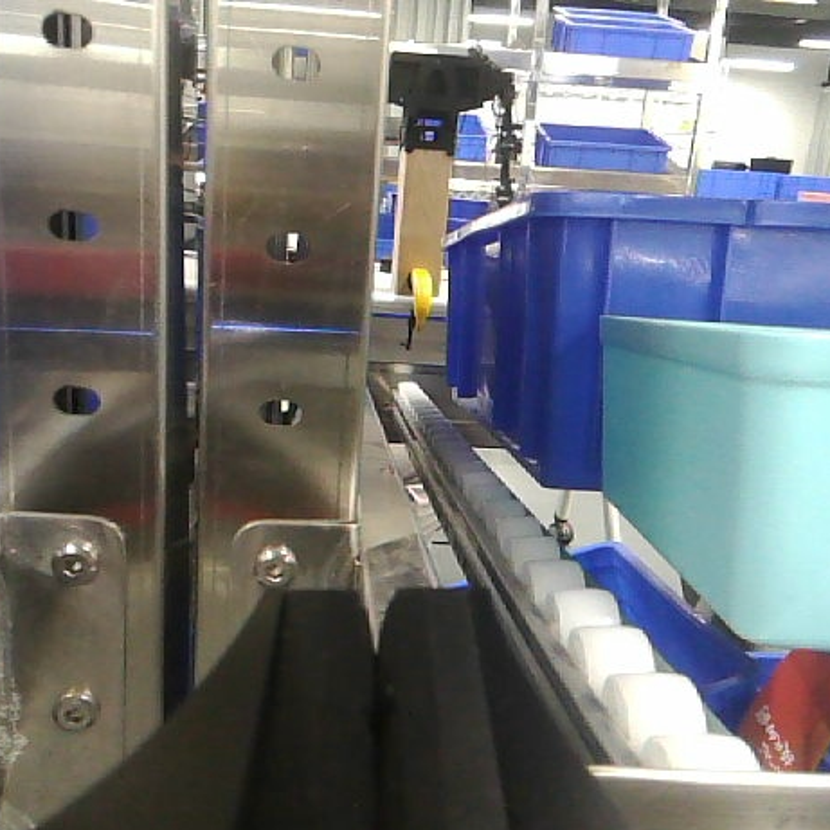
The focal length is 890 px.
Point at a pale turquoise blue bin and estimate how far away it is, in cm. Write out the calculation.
Position in the image: (782, 460)
Opposite edges: (769, 643), (788, 329)
Size in pixels = √((788 − 769)² + (643 − 329)²) = 315 px
Real size ≈ 10.9 cm
Depth = focal length × real size ÷ size in pixels = 890 × 10.9 ÷ 315 = 30.8 cm
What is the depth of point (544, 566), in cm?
42.8
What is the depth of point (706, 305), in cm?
49.4
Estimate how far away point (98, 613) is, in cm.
26.6
